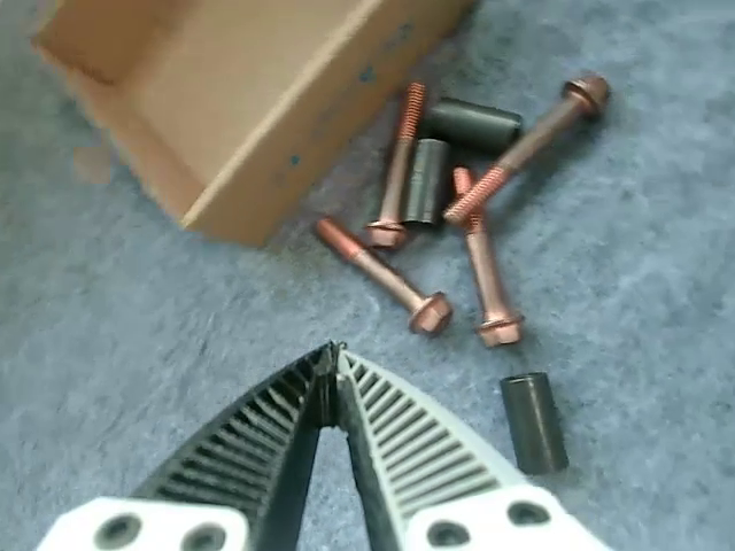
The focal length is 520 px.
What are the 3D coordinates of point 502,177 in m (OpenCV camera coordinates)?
(0.050, -0.036, 0.195)

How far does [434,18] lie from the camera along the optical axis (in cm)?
21.3

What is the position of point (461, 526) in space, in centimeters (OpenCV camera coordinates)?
(1.3, 3.5, 7.3)

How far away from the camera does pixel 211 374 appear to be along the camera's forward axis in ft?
0.82

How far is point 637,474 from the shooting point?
0.596ft

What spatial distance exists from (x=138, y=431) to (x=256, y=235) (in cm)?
12.0

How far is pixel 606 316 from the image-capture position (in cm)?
18.9

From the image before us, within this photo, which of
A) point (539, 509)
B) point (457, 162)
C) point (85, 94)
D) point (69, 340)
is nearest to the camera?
point (539, 509)

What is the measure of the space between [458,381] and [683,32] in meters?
0.15

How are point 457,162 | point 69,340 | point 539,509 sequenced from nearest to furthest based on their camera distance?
point 539,509 → point 457,162 → point 69,340

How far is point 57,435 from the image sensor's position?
0.28 meters

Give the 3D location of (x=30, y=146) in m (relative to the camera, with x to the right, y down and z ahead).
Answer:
(-0.204, -0.077, 0.314)

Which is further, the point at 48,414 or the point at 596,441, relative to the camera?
the point at 48,414

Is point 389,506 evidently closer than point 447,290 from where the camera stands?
Yes

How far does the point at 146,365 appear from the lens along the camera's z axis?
26.4 centimetres

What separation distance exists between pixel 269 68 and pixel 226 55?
27 mm

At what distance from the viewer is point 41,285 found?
0.978 feet

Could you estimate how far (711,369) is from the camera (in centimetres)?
17.6

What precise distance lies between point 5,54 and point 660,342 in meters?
0.41

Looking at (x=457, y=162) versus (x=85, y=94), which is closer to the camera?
(x=457, y=162)

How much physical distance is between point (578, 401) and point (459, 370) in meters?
0.04

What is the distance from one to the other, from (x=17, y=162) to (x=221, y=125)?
15.2 cm

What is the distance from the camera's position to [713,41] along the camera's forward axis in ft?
0.60
